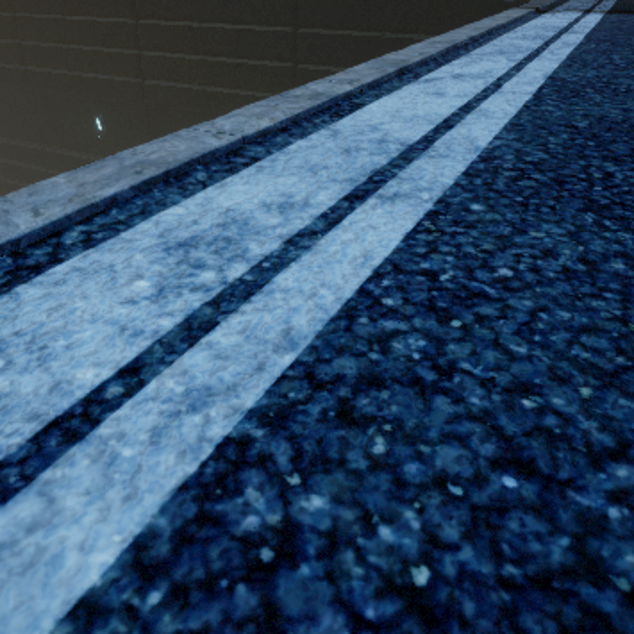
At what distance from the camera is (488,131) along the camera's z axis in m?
2.47

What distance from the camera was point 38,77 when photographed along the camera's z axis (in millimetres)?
21574

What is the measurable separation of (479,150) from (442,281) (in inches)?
43.1

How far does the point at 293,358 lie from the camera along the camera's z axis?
3.39 feet

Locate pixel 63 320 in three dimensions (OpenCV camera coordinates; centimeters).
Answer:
(-51, 1, 109)

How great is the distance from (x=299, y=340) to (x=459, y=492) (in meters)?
0.41

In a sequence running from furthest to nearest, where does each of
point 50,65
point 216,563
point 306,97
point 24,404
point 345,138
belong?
point 50,65 > point 306,97 > point 345,138 > point 24,404 > point 216,563

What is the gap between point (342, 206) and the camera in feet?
5.52

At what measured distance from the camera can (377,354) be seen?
106 centimetres

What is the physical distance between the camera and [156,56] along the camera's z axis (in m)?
19.0

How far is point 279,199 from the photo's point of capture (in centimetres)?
172

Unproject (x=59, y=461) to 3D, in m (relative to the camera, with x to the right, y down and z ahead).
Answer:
(-0.37, 0.21, 0.78)

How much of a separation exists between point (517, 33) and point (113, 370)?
6089mm

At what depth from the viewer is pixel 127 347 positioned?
1030 millimetres

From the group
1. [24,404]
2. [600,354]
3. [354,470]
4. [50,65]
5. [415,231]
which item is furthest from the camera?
[50,65]

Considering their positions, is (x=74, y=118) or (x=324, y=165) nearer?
(x=324, y=165)

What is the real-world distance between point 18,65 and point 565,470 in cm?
2662

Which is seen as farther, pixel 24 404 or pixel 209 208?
pixel 209 208

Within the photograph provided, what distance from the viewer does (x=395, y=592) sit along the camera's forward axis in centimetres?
66

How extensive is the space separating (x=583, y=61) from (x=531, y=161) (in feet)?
8.47

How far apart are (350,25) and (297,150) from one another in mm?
15673

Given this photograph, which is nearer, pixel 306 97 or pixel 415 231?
pixel 415 231

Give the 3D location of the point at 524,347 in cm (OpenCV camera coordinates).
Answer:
(38, 6, 111)
